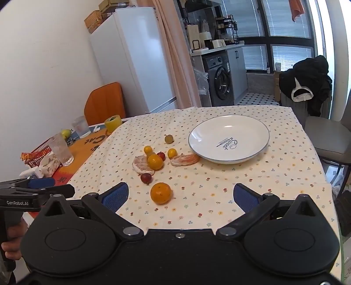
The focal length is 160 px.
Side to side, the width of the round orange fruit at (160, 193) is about 4.4 centimeters.
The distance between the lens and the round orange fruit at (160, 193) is 30.0 centimeters.
